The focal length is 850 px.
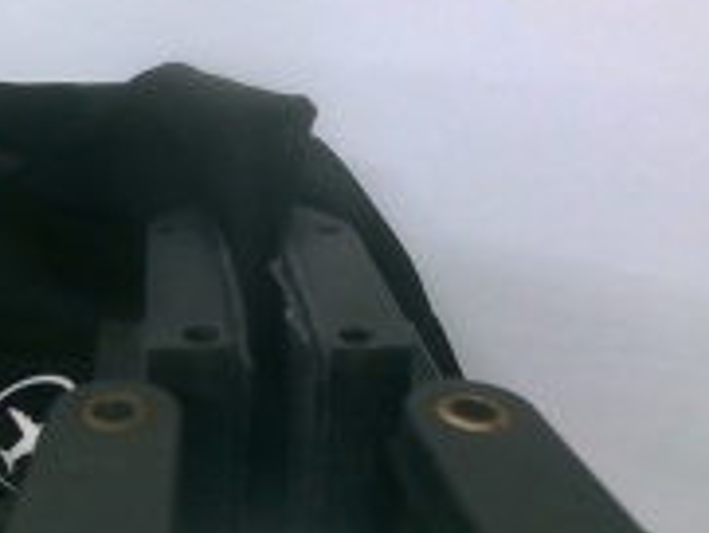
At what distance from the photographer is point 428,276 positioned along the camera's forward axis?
0.23m

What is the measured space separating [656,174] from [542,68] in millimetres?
61

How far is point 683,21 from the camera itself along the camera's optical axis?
30.0 cm

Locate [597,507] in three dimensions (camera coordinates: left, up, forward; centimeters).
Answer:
(-1.6, -1.6, 6.4)

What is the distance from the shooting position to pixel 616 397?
20.3 cm

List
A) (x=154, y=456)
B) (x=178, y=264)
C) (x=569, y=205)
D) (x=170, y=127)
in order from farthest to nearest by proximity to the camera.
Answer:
(x=569, y=205) → (x=170, y=127) → (x=178, y=264) → (x=154, y=456)

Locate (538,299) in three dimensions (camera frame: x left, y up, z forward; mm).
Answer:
(-44, -8, 225)

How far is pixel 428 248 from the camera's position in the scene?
243 millimetres

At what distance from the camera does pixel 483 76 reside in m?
0.29

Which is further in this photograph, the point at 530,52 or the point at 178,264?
the point at 530,52

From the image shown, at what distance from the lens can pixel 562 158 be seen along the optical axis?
0.26 m

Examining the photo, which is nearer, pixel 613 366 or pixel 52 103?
pixel 52 103

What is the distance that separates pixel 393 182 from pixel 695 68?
9.8cm

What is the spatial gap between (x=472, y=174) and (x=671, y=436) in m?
0.10

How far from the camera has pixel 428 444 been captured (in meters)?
0.07

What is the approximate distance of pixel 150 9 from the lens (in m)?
0.37

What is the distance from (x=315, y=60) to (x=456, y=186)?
0.300ft

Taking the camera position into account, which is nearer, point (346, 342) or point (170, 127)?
point (346, 342)

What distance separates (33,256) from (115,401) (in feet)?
0.29

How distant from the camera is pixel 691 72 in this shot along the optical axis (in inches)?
11.03

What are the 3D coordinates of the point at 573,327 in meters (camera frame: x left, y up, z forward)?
(-0.050, -0.014, 0.218)

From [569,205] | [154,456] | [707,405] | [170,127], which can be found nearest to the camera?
[154,456]

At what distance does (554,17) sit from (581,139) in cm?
7.0
